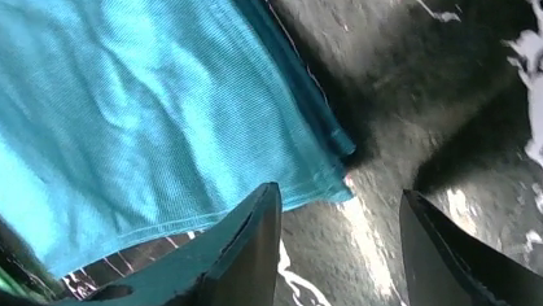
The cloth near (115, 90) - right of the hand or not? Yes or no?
no
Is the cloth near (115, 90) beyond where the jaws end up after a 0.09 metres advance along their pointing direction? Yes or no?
no
